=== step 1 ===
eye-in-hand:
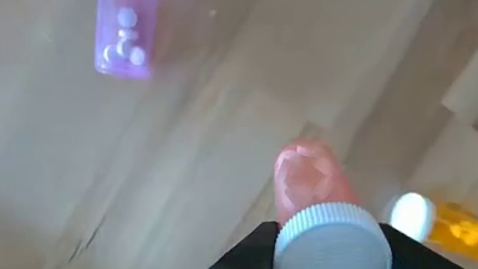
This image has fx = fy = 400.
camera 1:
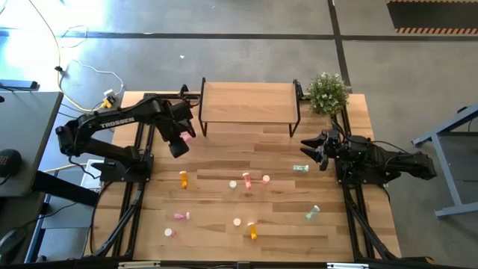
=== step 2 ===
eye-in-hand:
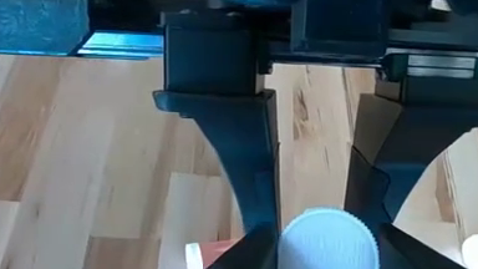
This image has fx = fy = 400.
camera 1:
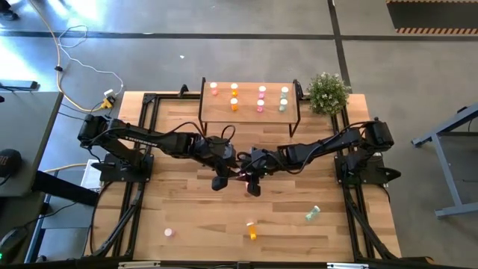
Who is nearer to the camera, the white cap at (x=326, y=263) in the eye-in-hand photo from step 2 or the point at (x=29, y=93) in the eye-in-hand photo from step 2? the white cap at (x=326, y=263) in the eye-in-hand photo from step 2
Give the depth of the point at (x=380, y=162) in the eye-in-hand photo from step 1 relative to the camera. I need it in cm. 22.3 centimeters
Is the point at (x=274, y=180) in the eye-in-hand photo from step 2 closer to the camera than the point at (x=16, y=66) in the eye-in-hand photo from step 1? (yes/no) yes
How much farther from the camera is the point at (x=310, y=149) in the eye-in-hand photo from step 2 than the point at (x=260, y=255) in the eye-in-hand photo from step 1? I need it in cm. 23.3 centimeters
